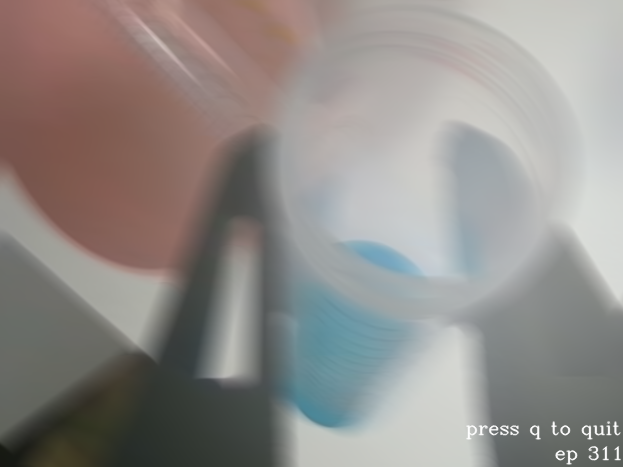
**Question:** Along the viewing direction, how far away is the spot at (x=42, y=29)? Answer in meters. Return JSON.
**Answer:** {"result_m": 0.292}

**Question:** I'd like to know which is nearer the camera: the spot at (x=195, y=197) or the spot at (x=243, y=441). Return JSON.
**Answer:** {"result": "spot at (x=243, y=441)"}

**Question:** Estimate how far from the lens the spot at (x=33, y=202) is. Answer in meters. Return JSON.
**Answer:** {"result_m": 0.283}

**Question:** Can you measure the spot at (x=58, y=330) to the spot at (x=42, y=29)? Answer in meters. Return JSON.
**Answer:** {"result_m": 0.474}

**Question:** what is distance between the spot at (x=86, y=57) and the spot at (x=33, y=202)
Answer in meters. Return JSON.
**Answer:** {"result_m": 0.067}

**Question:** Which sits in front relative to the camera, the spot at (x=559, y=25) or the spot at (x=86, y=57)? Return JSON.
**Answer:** {"result": "spot at (x=559, y=25)"}

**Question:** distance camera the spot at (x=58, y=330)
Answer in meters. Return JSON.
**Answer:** {"result_m": 0.712}

